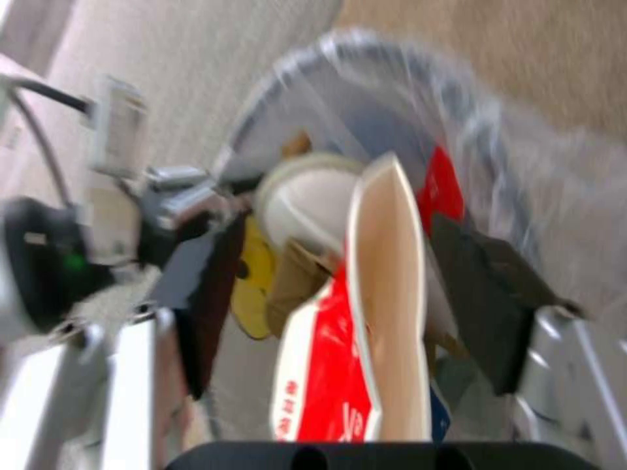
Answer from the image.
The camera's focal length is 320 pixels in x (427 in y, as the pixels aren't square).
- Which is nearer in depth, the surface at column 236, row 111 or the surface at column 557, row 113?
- The surface at column 557, row 113.
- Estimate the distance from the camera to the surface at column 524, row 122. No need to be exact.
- 43 centimetres.
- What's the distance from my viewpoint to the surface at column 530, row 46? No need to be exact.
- 45 centimetres.
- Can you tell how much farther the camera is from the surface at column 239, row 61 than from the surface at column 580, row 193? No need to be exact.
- 51 centimetres.
